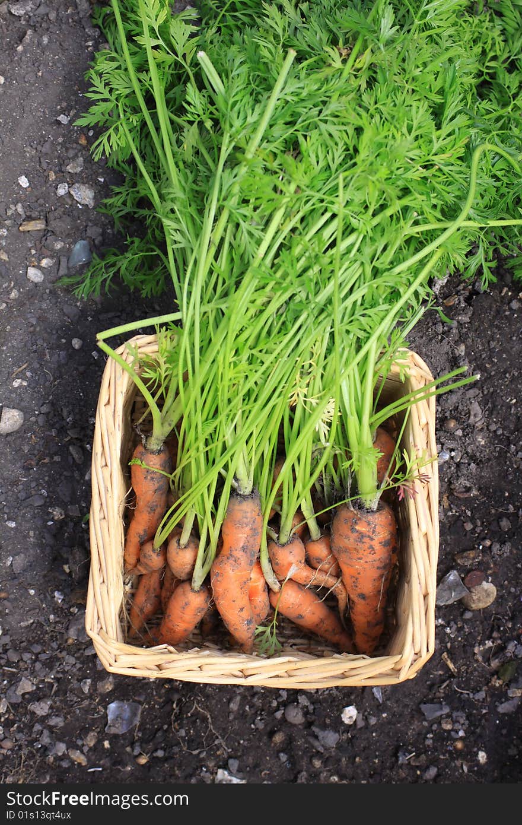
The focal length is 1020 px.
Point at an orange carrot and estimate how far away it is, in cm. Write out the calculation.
Location: (238, 567)
Opposite edges: (242, 496), (242, 647)
Apparent size = 647 − 496 = 151 px
Physical size ≈ 12.3 cm
Distance = focal length × physical size ÷ apparent size = 1020 × 12.3 ÷ 151 = 83.1 cm
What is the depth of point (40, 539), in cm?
94.4
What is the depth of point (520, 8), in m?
0.897
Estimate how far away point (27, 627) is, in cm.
93.4
